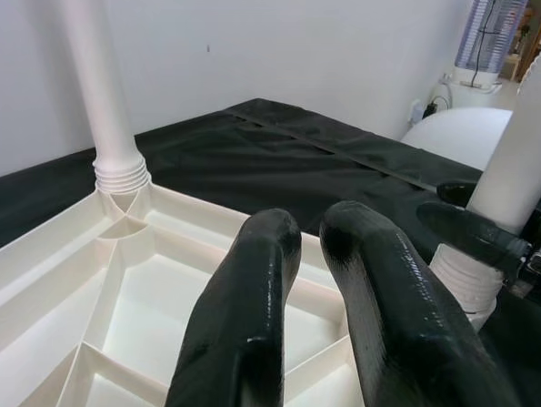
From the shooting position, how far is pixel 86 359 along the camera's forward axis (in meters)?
0.244

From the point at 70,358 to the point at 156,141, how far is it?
0.354 metres

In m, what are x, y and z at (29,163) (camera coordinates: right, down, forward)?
(-0.284, -0.047, 0.432)

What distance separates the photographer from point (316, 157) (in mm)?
546

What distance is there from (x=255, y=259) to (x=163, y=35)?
519 millimetres

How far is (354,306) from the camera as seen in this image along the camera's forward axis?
3.08 inches

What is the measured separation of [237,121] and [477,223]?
0.483 m

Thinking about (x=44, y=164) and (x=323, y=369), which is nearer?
(x=323, y=369)

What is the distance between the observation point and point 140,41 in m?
0.481

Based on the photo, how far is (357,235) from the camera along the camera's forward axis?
7.7 cm

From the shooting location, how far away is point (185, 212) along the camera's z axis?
376 mm

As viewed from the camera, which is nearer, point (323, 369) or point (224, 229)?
point (323, 369)

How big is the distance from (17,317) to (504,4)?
152.3 centimetres

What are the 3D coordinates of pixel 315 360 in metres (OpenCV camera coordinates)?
(0.030, 0.101, 0.237)

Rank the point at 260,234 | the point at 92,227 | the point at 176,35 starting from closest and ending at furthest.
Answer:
1. the point at 260,234
2. the point at 92,227
3. the point at 176,35

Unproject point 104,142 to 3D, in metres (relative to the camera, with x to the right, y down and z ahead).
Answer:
(-0.144, -0.053, 0.317)

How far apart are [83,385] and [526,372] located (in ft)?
1.009

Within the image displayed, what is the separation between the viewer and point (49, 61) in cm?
40.6

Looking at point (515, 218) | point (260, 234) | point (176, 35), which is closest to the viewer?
point (260, 234)

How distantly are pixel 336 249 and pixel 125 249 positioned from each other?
0.932ft

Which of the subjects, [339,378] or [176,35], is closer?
[339,378]

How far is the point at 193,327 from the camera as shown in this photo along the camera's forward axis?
0.211 feet

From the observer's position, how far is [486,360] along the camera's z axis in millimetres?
61
